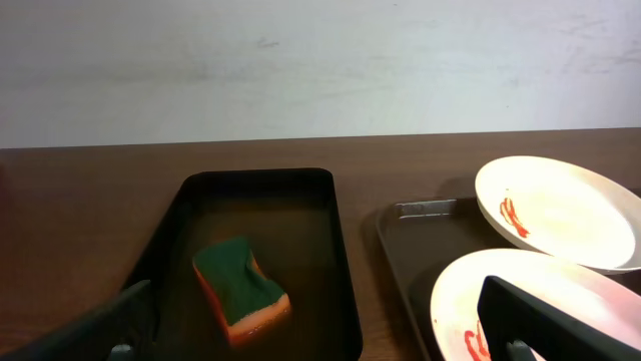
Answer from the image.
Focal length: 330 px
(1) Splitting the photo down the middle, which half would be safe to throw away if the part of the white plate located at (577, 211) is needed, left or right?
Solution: left
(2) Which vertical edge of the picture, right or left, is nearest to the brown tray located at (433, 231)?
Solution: right
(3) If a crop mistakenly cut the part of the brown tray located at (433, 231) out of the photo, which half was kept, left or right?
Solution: left
